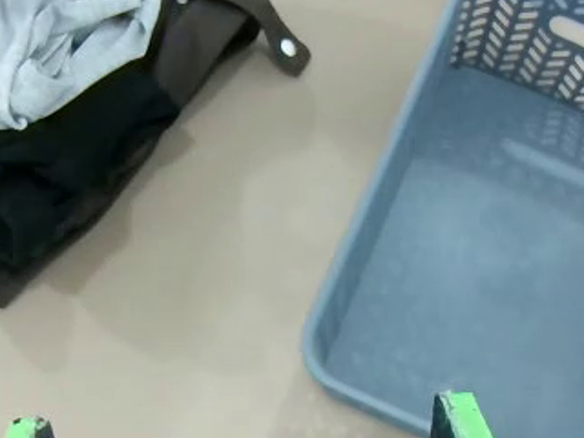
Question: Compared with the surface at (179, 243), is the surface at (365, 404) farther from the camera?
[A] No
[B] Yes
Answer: [A]

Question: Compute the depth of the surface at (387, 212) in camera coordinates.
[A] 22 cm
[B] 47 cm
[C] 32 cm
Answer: [B]

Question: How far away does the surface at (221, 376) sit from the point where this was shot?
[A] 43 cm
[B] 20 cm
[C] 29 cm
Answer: [A]

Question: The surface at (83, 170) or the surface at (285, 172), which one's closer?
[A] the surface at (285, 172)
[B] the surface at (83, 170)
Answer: [B]

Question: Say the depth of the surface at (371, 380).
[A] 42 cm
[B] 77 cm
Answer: [A]

